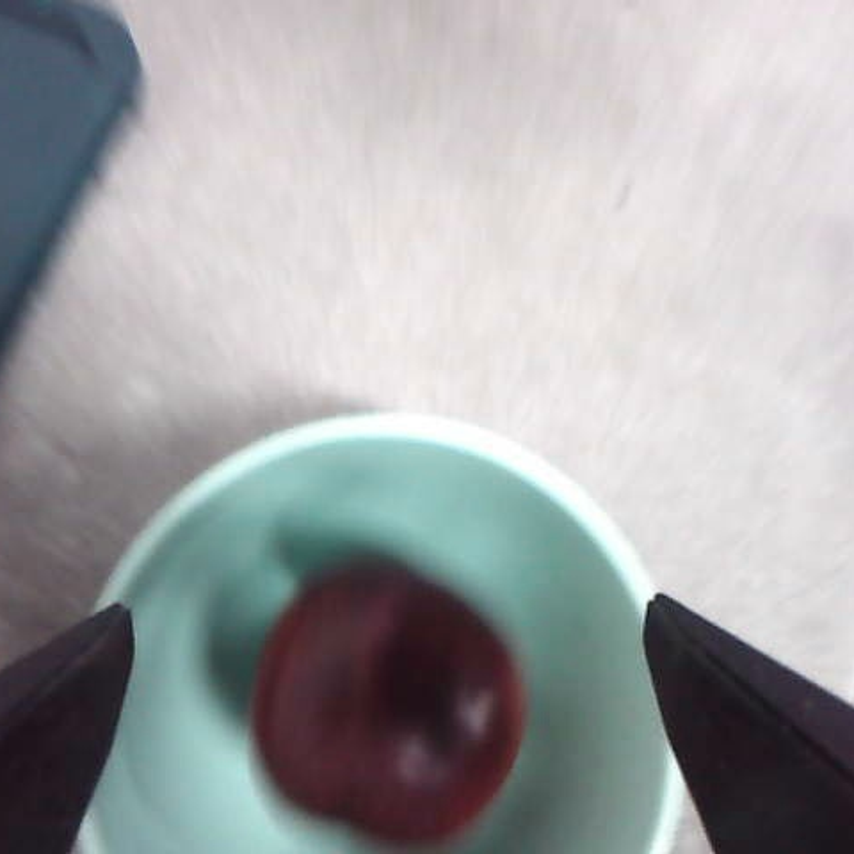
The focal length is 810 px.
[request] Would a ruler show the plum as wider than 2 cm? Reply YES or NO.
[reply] YES.
